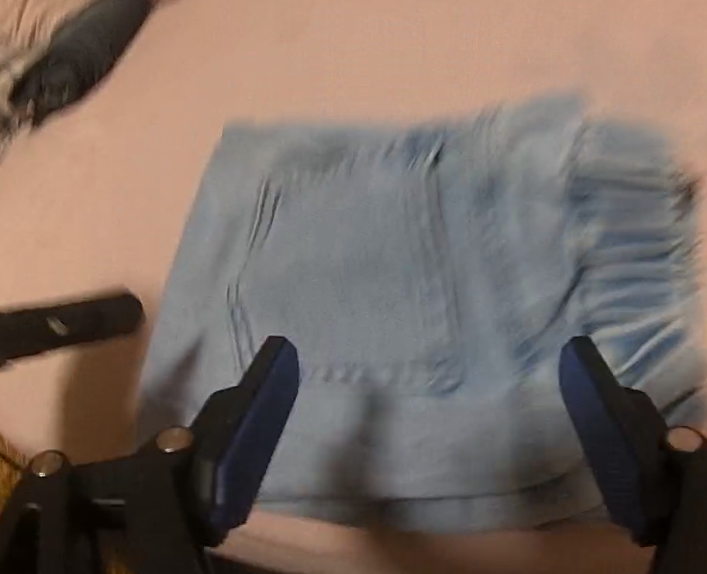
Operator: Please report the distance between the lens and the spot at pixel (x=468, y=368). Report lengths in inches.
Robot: 6.1 inches.
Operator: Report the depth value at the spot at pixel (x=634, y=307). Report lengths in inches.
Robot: 5.4 inches.
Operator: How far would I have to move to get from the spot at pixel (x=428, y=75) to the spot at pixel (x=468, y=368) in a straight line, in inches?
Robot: 6.6 inches.
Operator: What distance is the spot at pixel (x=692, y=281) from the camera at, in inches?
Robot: 5.3 inches.
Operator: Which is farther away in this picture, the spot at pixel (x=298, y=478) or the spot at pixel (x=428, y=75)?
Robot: The spot at pixel (x=428, y=75).
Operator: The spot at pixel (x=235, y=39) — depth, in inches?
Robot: 14.7 inches.
